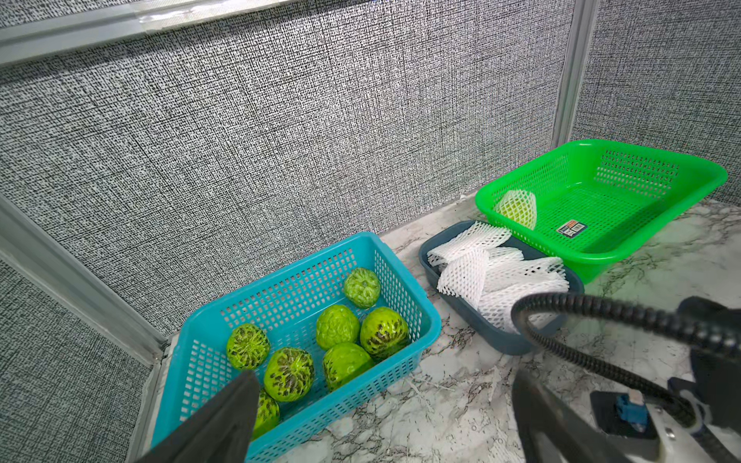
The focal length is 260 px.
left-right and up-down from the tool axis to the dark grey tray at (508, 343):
172 millimetres right, then 188 millimetres down
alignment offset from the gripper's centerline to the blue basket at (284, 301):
174 millimetres left, then 229 millimetres down
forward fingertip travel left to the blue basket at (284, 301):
312 millimetres
